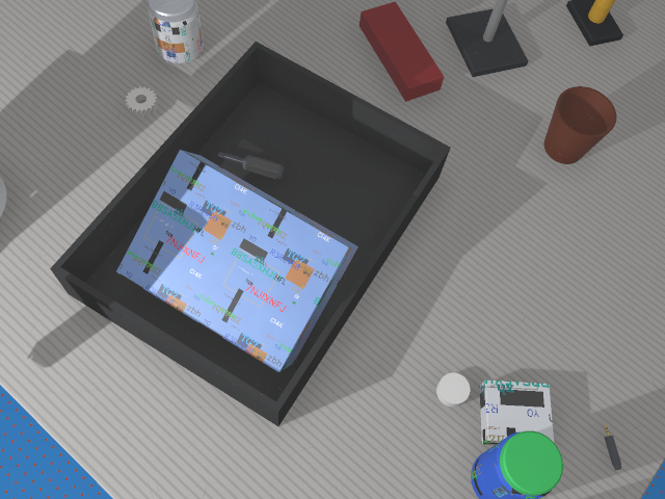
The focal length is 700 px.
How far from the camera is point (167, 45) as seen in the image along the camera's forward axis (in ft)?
3.218

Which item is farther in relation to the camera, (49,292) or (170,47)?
(170,47)

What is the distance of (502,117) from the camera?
3.341 ft

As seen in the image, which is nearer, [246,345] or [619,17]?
[246,345]

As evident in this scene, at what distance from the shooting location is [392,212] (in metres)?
0.934

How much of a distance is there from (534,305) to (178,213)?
17.98 inches

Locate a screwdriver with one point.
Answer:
(257, 165)

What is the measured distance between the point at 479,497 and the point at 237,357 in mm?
319

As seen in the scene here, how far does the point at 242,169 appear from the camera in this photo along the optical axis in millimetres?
947

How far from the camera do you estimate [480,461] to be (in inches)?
30.00

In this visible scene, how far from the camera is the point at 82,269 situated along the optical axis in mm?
841

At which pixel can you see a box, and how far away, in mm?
[514, 410], 803 mm

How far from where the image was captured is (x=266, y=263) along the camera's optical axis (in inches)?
30.72

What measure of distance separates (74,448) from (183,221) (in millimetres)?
274

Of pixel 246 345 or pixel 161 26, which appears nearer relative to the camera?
pixel 246 345

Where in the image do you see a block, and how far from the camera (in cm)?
[401,51], 101.8 cm

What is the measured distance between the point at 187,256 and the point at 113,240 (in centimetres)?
12.8

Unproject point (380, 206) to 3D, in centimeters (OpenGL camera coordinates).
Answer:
(6.5, 5.8, -93.7)

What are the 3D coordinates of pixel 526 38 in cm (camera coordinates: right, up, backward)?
(30.3, 32.9, -108.8)

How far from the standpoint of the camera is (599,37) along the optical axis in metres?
1.080
